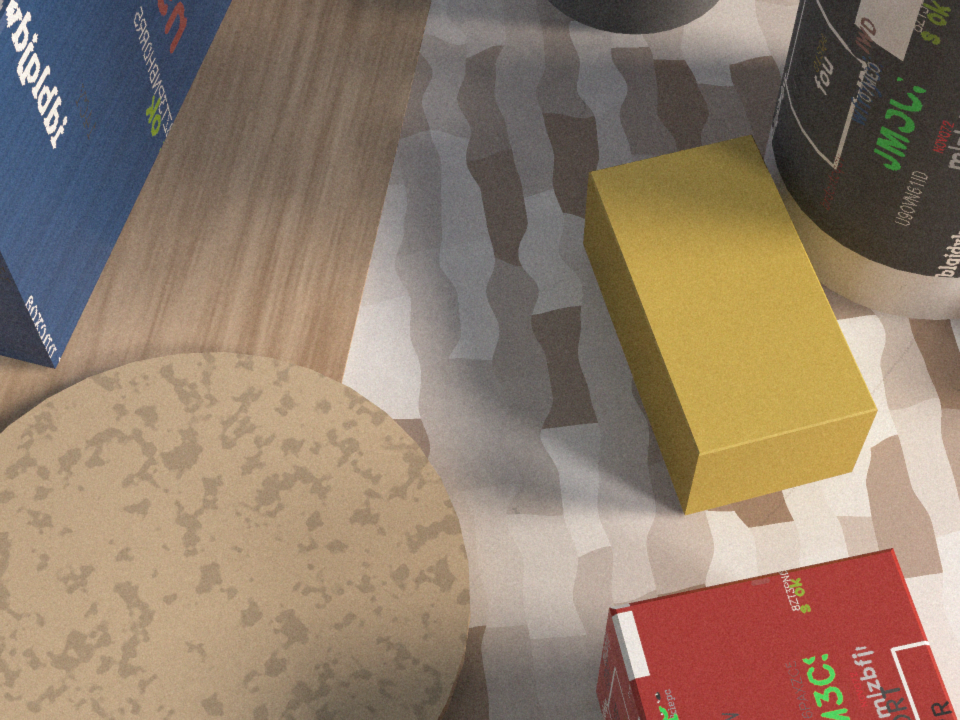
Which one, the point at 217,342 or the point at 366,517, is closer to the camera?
the point at 366,517

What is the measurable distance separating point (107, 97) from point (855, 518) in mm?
158

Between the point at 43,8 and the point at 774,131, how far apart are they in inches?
5.43

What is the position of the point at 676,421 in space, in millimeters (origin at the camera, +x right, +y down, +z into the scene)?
(34, 11, 284)

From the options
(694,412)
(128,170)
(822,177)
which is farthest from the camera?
(128,170)

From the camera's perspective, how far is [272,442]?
299 millimetres

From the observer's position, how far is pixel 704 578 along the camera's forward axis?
0.950ft

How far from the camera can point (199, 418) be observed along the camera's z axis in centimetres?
30.1

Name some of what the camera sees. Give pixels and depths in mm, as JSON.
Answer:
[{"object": "block", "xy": [724, 325], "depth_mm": 288}]

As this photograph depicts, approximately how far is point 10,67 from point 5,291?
0.044 m

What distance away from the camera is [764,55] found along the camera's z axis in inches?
13.79

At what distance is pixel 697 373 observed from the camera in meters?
0.283

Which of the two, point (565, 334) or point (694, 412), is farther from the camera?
point (565, 334)

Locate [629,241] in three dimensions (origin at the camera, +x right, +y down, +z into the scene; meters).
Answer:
(0.027, -0.022, 0.297)

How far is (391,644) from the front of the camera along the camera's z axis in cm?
27.9

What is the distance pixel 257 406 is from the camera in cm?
30.3

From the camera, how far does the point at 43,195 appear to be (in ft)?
0.944

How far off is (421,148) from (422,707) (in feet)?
0.397
